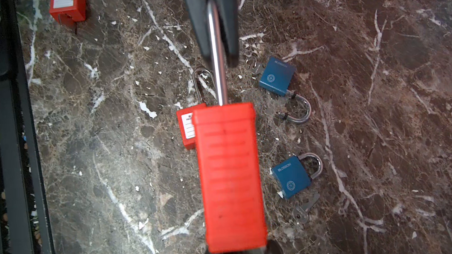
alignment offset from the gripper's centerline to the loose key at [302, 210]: Right 7.8 centimeters, down 10.6 centimeters
